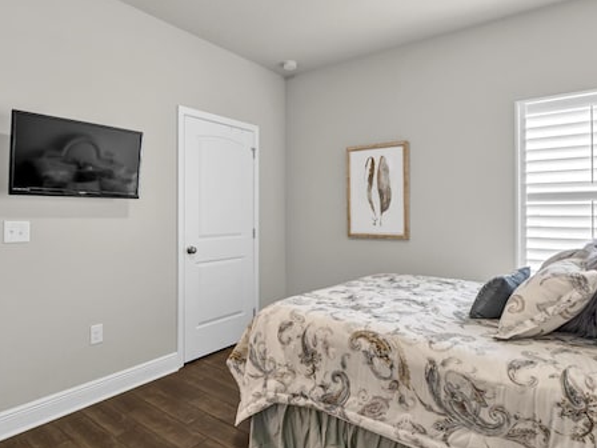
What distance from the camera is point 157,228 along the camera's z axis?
3.09 metres

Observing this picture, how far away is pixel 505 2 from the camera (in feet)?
8.95

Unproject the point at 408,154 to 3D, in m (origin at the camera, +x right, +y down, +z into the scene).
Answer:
(0.96, -0.61, 3.45)

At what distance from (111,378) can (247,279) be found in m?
1.45

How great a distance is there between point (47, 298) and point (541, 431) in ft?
8.54

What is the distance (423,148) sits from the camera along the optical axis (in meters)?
3.38

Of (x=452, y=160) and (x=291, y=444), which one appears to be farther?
(x=452, y=160)

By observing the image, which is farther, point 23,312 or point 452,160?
point 452,160

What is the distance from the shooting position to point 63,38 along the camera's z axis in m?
2.50

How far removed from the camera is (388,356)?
1656 millimetres

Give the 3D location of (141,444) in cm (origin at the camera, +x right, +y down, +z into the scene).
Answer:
(-83, 117, 220)

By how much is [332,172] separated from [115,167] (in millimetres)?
2014

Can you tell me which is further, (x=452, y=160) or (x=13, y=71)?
(x=452, y=160)

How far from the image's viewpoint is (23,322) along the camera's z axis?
7.85 feet

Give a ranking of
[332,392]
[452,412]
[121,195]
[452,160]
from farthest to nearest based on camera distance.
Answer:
1. [452,160]
2. [121,195]
3. [332,392]
4. [452,412]

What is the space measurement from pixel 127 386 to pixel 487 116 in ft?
10.9

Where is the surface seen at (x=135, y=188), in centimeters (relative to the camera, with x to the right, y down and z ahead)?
(-112, -25, 278)

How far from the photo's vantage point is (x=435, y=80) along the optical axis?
3282mm

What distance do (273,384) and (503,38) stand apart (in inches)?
115

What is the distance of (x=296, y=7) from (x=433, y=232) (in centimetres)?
206

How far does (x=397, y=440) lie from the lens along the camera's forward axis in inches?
62.0

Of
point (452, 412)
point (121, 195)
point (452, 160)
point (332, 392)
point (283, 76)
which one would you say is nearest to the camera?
point (452, 412)

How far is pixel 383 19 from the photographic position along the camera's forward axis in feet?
9.83
